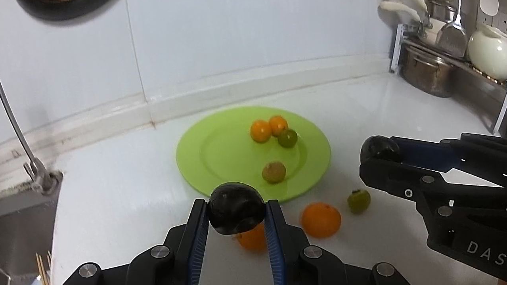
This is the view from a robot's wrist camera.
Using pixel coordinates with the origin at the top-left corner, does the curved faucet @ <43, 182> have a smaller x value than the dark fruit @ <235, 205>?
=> yes
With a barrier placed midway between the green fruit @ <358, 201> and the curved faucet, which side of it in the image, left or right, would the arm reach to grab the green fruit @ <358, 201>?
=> right
